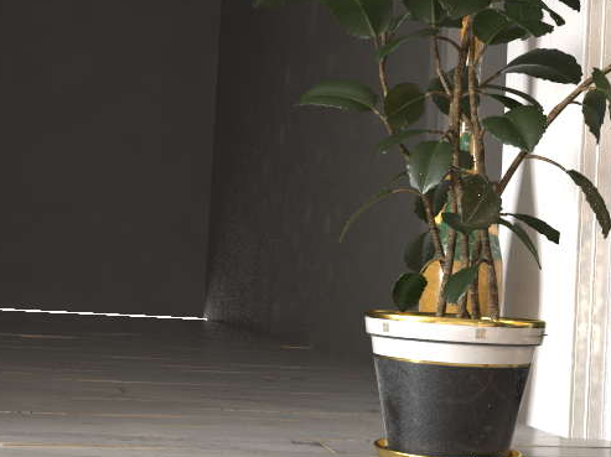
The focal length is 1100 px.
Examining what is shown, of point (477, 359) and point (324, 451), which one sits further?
point (324, 451)

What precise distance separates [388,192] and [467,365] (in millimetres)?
415

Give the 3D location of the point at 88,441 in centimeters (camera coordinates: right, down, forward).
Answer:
(-43, 43, 216)

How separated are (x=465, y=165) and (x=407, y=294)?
355mm

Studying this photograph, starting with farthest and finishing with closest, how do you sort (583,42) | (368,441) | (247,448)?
1. (583,42)
2. (368,441)
3. (247,448)

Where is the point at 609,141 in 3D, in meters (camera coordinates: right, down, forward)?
(0.75, -0.21, 2.79)

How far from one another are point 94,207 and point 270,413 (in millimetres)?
5787

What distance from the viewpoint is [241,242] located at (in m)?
7.46

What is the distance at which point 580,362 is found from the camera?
2.75m

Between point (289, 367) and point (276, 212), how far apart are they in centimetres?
231

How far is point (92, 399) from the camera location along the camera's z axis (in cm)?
288

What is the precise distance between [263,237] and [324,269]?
1.33 m

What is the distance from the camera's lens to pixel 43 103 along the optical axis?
27.2 feet

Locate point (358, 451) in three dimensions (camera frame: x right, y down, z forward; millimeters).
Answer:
(110, 465, 2299)

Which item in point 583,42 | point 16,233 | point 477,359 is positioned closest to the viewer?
point 477,359

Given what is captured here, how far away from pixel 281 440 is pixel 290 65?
14.3 ft

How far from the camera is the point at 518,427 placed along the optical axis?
287 centimetres

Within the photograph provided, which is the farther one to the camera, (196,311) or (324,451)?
(196,311)

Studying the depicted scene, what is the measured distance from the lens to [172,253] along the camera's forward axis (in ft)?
28.1

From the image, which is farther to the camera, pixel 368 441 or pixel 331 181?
pixel 331 181

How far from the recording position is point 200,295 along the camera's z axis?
28.2ft

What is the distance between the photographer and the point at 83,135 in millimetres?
8382

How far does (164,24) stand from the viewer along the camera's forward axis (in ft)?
28.2
